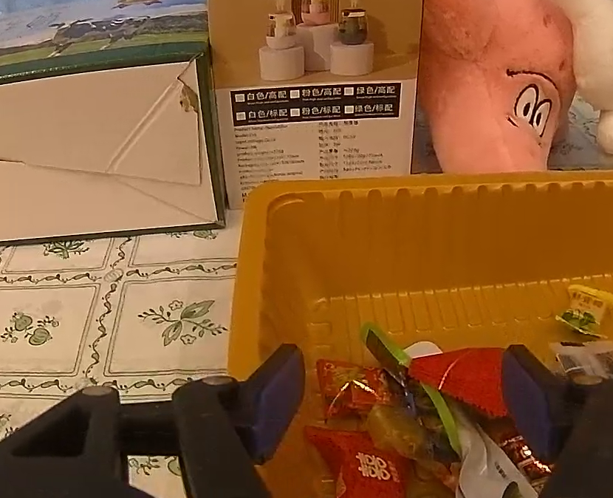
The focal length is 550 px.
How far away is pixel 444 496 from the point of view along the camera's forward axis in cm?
21.4

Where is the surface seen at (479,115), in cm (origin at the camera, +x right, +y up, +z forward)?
(11.6, 9.1, 35.5)

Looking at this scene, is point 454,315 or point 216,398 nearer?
point 216,398

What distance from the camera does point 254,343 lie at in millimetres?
218

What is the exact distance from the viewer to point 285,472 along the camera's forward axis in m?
0.201

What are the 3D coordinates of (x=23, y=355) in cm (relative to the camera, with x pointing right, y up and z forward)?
(-17.3, -6.4, 29.7)

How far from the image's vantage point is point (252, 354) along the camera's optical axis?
0.214 meters

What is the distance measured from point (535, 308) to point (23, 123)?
342mm

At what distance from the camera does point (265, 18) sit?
313mm

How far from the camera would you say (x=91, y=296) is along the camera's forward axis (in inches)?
13.16

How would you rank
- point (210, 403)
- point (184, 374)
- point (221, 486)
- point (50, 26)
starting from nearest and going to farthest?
point (221, 486)
point (210, 403)
point (184, 374)
point (50, 26)

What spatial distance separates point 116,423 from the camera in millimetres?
88

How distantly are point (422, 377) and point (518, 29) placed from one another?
0.255 metres

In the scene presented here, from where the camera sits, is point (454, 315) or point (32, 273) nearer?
point (454, 315)

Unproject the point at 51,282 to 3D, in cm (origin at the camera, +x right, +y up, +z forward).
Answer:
(-17.3, -2.4, 34.4)

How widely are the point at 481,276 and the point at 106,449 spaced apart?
27.7 centimetres

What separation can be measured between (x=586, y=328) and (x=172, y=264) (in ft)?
0.842

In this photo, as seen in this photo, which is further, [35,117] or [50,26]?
[50,26]

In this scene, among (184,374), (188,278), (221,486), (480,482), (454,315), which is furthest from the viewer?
(188,278)

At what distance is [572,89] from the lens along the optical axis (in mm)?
368

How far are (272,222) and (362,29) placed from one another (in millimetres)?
134

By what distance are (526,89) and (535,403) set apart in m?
0.310

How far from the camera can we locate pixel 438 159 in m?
0.381
